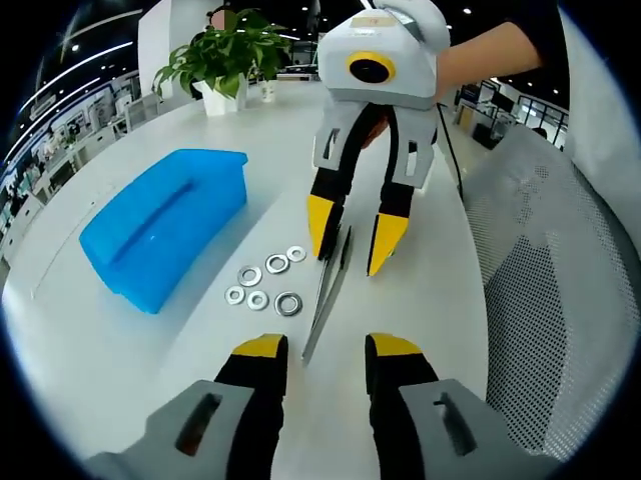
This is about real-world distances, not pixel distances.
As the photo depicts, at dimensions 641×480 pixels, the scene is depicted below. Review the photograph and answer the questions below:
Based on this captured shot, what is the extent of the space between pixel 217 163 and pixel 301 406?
0.229 m

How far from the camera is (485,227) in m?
0.216

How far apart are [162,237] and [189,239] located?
0.099ft

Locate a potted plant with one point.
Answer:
(231,65)

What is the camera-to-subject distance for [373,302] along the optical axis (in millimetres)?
146

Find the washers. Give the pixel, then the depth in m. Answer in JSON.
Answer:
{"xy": [258, 300], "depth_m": 0.141}

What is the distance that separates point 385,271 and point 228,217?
15.2 centimetres

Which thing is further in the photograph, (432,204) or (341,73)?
(432,204)

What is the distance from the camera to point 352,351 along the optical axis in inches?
4.75

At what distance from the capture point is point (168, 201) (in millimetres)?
204

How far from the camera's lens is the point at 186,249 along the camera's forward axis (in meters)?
0.144

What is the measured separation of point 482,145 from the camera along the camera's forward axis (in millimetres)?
3489

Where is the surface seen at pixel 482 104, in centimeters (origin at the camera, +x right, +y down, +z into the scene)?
(390.5, -338.7, 330.3)

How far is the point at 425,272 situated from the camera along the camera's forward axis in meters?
0.167

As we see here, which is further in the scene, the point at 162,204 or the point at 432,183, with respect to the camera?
the point at 432,183

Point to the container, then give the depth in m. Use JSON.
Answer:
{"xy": [161, 230], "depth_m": 0.112}

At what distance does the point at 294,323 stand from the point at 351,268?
0.062 meters

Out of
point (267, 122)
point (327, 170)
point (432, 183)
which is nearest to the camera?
point (327, 170)

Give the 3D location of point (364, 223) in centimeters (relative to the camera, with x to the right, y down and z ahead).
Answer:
(3.8, -1.7, 20.3)

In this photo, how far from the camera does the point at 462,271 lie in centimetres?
17.0
